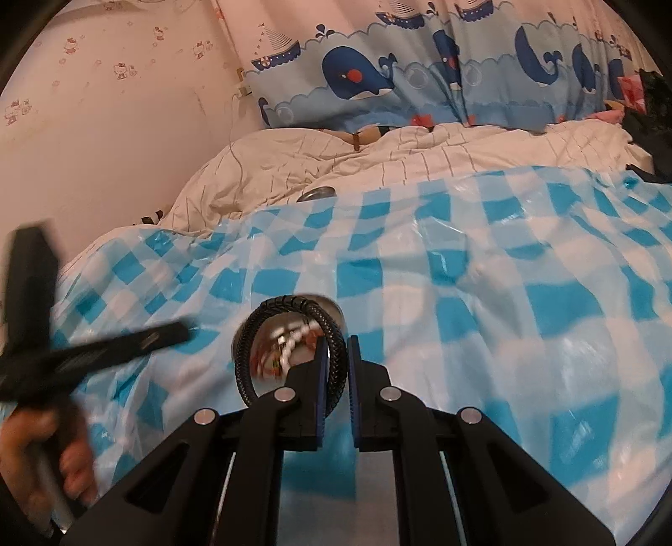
Q1. The blue-and-white checked plastic sheet at (461, 272) or the spot at pixel (413, 158): which one is farther away from the camera?
A1. The spot at pixel (413, 158)

Q2. Let me know the depth of the spot at pixel (198, 277). I need it in cm.
A2. 38.4 cm

Q3. distance from camera to the spot at pixel (235, 290) (cm)?
A3. 35.5 cm

Q4. I want to know how far the spot at pixel (182, 129) is from the camera. I need it in cm.
A4. 83.6 cm

